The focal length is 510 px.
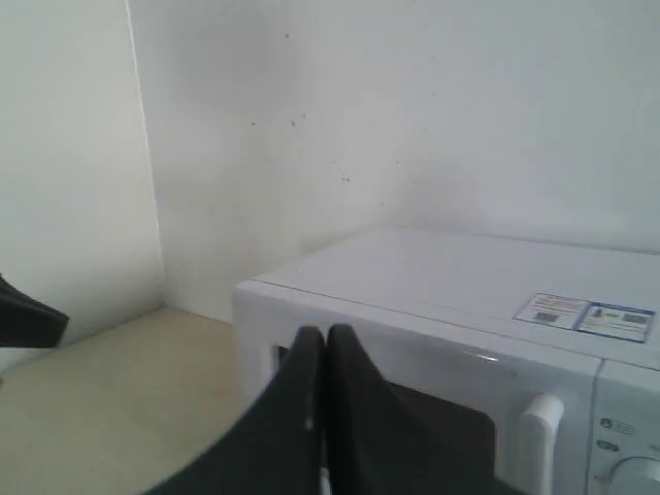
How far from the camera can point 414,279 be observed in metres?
0.512

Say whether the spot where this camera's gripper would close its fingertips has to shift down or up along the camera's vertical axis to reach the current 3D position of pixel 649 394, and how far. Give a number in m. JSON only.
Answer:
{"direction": "down", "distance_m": 0.069}

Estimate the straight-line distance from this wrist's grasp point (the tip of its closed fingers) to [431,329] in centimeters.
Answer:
29.7

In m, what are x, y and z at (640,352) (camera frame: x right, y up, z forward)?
(0.210, -0.085, 0.344)

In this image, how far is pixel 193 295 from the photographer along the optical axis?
3.506 feet

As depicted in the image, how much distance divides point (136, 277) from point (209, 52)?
1.608 feet

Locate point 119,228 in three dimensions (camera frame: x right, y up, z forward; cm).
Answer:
(-41.7, -0.5, 101.9)

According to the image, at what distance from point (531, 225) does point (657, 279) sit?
16.8cm

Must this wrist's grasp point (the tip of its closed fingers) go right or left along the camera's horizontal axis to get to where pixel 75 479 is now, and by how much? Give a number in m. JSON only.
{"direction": "left", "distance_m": 0.312}

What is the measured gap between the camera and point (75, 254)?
3.150ft

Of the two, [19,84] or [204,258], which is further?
[204,258]

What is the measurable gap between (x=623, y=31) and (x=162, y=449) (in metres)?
0.734

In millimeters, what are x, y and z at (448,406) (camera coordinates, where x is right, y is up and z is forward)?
(93, -141, 399)

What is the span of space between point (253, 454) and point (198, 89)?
3.002ft

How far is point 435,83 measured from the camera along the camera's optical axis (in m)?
0.652

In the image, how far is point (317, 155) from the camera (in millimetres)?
789

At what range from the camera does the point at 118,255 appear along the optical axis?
1.026 m

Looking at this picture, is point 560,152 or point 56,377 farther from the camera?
point 56,377

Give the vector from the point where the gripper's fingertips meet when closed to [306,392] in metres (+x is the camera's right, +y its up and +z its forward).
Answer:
(-0.003, 0.004, -0.035)

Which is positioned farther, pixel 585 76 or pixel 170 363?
pixel 170 363

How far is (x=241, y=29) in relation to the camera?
0.821 meters

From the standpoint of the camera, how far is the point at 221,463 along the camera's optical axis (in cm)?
6.5

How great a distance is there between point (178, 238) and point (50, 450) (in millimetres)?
456

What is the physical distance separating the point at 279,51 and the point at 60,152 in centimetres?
44.6

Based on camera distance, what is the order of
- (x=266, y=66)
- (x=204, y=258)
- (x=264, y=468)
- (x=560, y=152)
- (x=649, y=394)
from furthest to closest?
(x=204, y=258) > (x=266, y=66) > (x=560, y=152) > (x=649, y=394) > (x=264, y=468)

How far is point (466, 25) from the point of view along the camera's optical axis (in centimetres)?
61.3

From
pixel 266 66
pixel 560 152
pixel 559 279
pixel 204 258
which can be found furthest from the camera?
pixel 204 258
